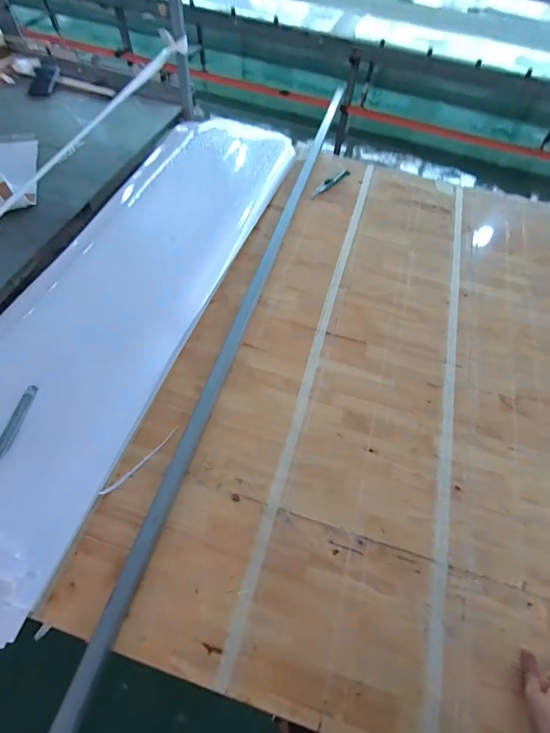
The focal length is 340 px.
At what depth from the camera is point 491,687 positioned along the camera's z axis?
549 mm

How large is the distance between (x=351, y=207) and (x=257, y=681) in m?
1.20

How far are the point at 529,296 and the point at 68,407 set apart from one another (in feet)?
3.98

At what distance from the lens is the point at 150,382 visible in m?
0.83

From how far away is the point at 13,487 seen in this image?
1.893 feet

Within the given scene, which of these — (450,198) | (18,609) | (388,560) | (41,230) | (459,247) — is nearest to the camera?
(18,609)

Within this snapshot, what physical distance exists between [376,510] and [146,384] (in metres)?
0.58

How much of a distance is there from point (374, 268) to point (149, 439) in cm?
75.2

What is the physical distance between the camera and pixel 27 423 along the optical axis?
0.64 m

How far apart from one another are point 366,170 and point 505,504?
3.727ft

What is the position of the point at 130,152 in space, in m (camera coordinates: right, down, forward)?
(-0.464, -0.684, 1.103)

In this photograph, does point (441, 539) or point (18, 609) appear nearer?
point (18, 609)

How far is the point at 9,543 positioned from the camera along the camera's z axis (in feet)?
1.76

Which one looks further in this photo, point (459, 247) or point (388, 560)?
point (459, 247)

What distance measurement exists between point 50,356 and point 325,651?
0.77 meters

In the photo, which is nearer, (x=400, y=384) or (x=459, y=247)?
(x=400, y=384)

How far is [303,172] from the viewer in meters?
1.18

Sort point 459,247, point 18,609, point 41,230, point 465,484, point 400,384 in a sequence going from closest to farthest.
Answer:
point 18,609
point 465,484
point 400,384
point 41,230
point 459,247

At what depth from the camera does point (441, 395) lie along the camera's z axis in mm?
793

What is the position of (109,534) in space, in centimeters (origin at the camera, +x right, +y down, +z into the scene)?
(-29.7, 30.2, 62.0)

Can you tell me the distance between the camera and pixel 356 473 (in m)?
0.70

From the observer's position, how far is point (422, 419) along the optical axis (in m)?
0.77

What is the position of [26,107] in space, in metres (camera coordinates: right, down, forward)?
(-0.900, -0.936, 1.245)
